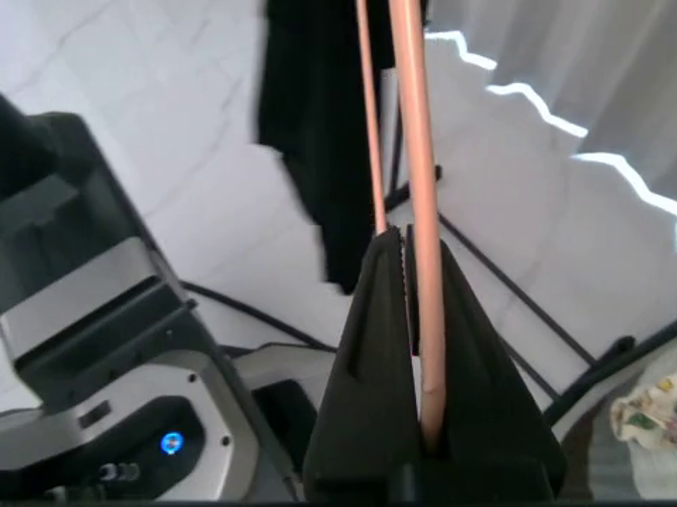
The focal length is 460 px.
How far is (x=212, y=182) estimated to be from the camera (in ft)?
4.657

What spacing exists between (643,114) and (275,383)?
1.206 meters

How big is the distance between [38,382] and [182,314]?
13.1 centimetres

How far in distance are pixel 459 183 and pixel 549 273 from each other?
0.388 meters

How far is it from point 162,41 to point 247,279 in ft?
3.525

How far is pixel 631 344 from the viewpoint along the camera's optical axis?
3.672ft

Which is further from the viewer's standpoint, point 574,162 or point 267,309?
point 574,162

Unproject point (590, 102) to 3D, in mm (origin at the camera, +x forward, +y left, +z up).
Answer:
(1335, -765, 461)

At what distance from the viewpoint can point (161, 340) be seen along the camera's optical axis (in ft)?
1.395

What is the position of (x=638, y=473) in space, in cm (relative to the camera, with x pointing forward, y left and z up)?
(69.8, -48.1, -35.5)

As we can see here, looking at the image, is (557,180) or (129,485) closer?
(129,485)

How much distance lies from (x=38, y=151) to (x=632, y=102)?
1380 millimetres

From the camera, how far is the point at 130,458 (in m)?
0.386

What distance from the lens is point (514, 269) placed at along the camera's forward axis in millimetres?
1268

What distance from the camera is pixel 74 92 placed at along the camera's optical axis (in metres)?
1.612

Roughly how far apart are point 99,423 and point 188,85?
1.480 m

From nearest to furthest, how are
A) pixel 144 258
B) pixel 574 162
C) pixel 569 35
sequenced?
pixel 144 258, pixel 569 35, pixel 574 162

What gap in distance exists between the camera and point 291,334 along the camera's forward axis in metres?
1.179

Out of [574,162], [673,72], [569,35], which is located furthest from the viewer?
[574,162]

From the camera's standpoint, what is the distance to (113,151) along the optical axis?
147.7cm

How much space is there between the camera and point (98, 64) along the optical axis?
5.517 feet

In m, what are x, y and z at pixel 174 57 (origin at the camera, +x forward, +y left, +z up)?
(1.700, 0.596, 0.718)

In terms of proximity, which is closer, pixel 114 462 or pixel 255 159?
pixel 114 462
